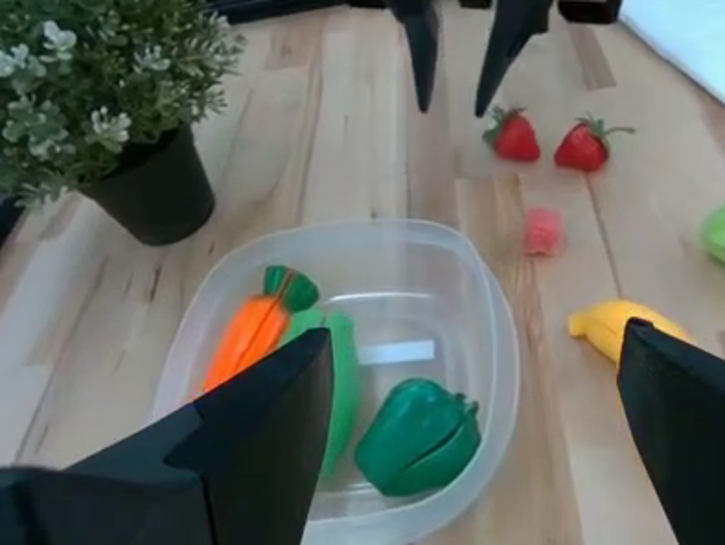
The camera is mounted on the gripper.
What is the remaining forward travel for the fingers to reach the dark green pepper at (420, 442)? Reply in plain English. Answer: That'd be 11.5 centimeters.
What is the remaining forward travel for the fingers to reach the potted plant at (72, 50)? Reply in plain English. Answer: That'd be 20.2 centimeters.
What is the remaining forward travel for the fingers to reach the orange carrot at (253, 332)? Reply in plain English. Answer: That'd be 18.1 centimeters.
